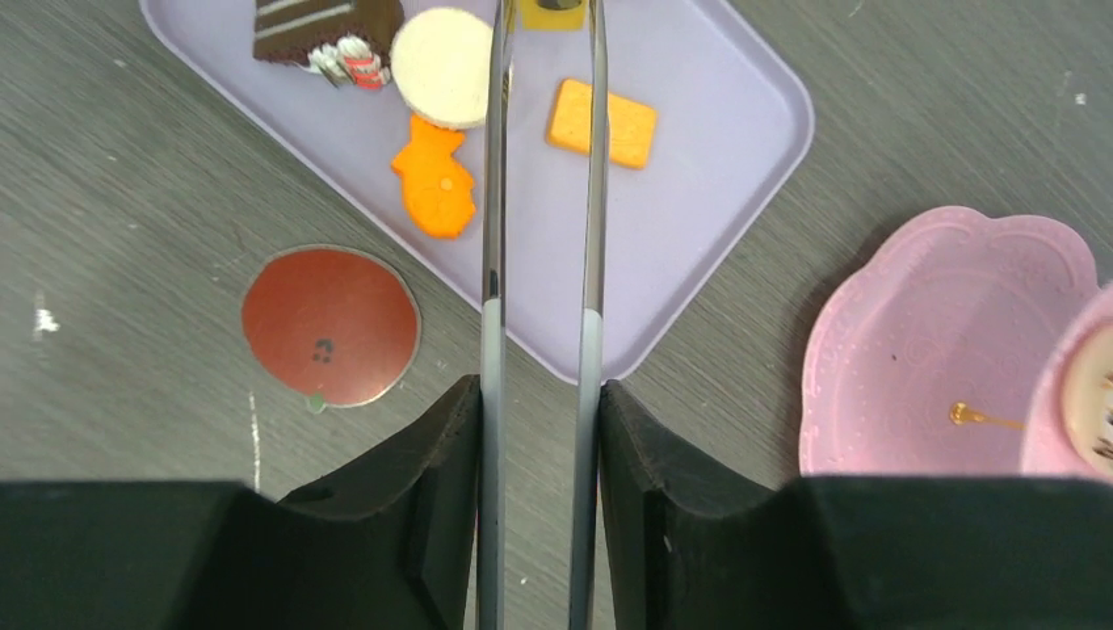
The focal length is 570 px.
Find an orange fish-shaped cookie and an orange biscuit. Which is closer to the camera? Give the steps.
Orange fish-shaped cookie: at (433, 190), depth ≈ 27.9 cm
Orange biscuit: at (633, 134), depth ≈ 30.7 cm
Compare the depths: 27.9 < 30.7
Answer: orange fish-shaped cookie
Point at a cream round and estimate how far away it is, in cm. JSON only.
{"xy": [441, 51], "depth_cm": 26.6}
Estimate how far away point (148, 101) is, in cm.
27.1
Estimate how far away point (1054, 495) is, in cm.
3.3
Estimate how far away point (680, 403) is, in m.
0.328
